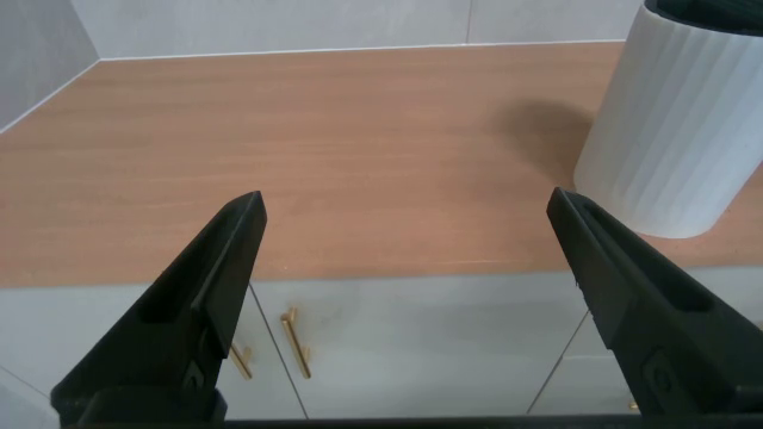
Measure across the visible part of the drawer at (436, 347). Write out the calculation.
True size ≈ 40.1 cm
Edge pixels: (280, 352), (566, 343)
Apparent size = sqrt((566 - 280)^2 + (352 - 343)^2) = 286 px
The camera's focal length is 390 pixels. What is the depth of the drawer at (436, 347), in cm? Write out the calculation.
Distance = focal length * true size / apparent size = 390 * 40.1 / 286 = 54.7 cm
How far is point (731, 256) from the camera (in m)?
0.400
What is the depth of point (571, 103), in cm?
64.9
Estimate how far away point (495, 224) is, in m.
0.428
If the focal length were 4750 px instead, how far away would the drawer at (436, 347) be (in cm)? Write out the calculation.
Distance = focal length * true size / apparent size = 4750 * 40.1 / 286 = 666.0 cm
